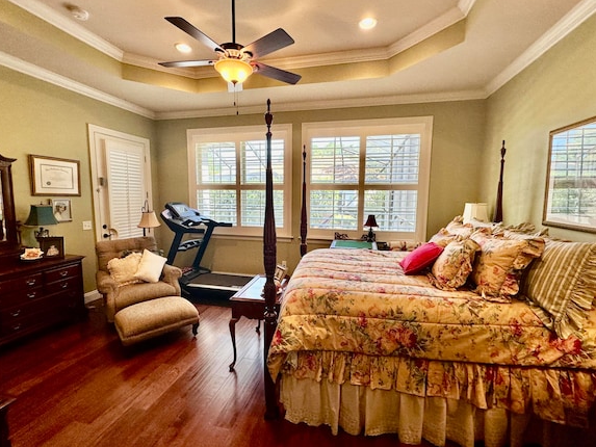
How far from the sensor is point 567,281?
139 centimetres

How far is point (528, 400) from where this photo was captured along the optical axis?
1.45 m

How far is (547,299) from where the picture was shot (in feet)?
4.74

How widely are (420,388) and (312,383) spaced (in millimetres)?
632

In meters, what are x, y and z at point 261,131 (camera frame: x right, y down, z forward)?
(-0.56, -1.43, 4.23)

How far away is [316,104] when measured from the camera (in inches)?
154

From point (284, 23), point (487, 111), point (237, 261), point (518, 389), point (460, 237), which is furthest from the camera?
point (237, 261)

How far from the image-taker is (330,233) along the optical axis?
409 centimetres

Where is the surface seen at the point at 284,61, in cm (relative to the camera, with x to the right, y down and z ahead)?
(-16, -190, 320)

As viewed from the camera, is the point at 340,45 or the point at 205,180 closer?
the point at 340,45

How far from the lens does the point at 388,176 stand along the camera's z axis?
3.84m

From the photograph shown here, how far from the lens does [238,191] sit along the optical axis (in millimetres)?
4448

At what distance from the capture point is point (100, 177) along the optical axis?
12.3ft

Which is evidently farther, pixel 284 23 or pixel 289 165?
pixel 289 165

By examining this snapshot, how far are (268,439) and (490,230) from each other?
211 centimetres

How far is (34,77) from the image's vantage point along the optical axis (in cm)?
299

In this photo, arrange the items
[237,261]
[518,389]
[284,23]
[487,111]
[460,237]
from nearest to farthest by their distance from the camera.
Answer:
1. [518,389]
2. [460,237]
3. [284,23]
4. [487,111]
5. [237,261]

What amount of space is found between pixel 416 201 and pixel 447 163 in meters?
0.62

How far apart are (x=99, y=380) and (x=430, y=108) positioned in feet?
14.9

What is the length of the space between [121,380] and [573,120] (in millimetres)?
3997

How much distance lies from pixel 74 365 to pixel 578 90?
179 inches

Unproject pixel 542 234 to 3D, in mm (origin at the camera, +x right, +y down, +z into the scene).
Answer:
(1679, 75, 1846)
